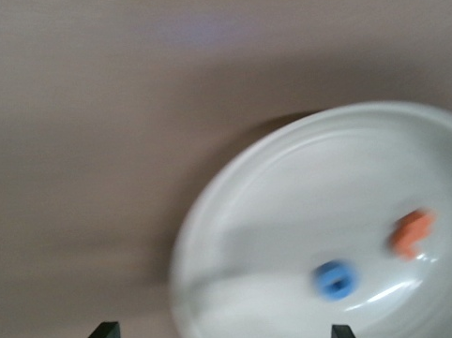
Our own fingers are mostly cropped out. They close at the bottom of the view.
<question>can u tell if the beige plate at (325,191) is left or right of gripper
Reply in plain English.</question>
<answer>Should be right.</answer>
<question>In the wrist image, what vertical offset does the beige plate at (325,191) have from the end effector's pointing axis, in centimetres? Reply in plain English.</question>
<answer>Shift 6.0 cm up to line up.</answer>
